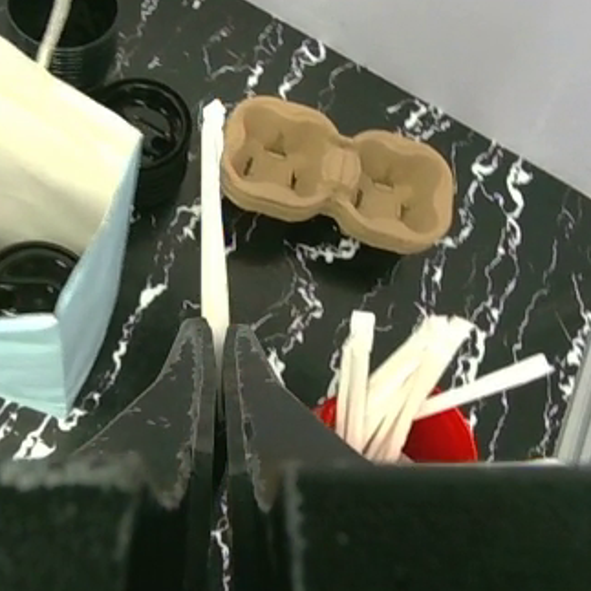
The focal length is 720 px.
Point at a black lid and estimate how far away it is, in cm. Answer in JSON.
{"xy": [145, 103], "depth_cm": 62.4}
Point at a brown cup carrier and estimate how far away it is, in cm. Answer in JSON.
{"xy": [381, 182], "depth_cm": 68.6}
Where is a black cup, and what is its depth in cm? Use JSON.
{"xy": [85, 53], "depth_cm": 55.1}
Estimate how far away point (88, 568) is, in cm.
3.6
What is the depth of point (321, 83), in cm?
75.4
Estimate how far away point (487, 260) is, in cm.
71.0
